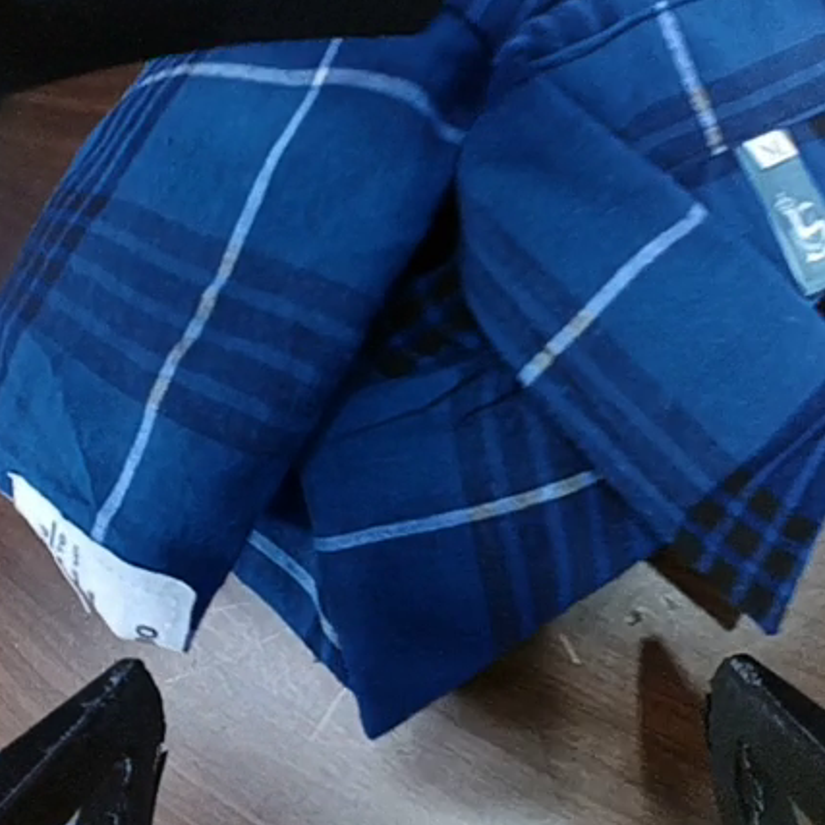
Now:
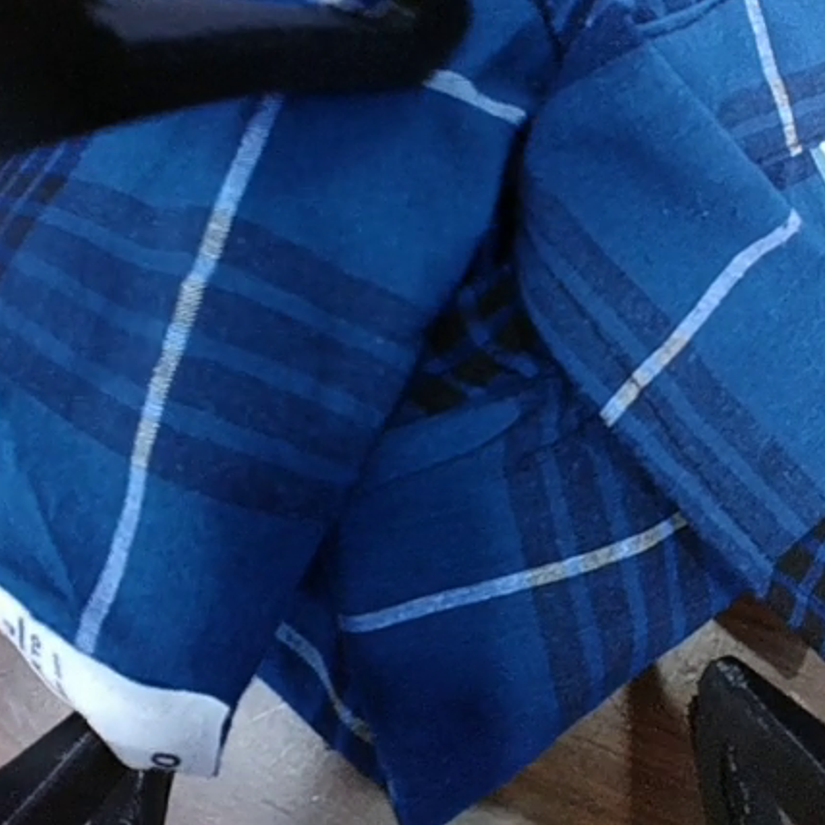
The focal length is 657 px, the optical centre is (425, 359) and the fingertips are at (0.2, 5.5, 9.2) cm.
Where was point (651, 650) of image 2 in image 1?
[577, 584]
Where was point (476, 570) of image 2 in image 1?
[424, 506]
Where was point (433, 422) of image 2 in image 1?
[390, 384]
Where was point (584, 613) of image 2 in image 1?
[512, 545]
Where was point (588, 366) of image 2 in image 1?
[509, 338]
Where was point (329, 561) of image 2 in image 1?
[307, 494]
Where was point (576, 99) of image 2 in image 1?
[490, 123]
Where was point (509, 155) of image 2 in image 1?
[452, 167]
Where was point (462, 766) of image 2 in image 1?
[413, 670]
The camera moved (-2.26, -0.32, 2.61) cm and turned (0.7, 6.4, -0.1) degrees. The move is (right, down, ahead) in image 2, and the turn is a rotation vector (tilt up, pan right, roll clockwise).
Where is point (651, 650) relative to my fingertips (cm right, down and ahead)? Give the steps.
Same point in image 1: (577, 584)
Lens distortion: too large to triangulate
Estimated depth ≈ 10.0 cm
Right of the camera ≈ 3.9 cm
Down from the camera ≈ 5.0 cm
Offset = (right, down, depth) − fingertips = (3.9, 5.0, 10.0) − (0.2, 5.5, 9.2) = (3.7, -0.5, 0.8) cm
Would closing now pinch that exact spot? maybe
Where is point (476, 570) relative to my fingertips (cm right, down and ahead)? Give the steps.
Same point in image 1: (424, 506)
Lens distortion: small
Without the rotation = (424, 506) rotated by (-0.7, -6.4, 0.1) degrees = (350, 515)
Shift in x = 350 − 476 = -126 px
Pixels from centre = 350 − 425 = -75 px
Depth = (focal length × move right − pixels from centre × move ahead) ÷ shift = (657 × (-2.26) − (-75) × 2.61) ÷ (-126) = (-1484.82 − (-195.75)) ÷ (-126) = -1289.07 ÷ (-126) = 10.2 cm
Right of the camera = (x − centre x) × depth ÷ focal length = (476 − 425) × 10.2 ÷ 657 = 0.8 cm
Down from the camera = (y − centre y) × depth ÷ focal length = (570 − 359) × 10.2 ÷ 657 = 3.3 cm
Offset = (right, down, depth) − fingertips = (0.8, 3.3, 10.2) − (0.2, 5.5, 9.2) = (0.6, -2.2, 1.0) cm
Would closing now pinch that exact spot? no
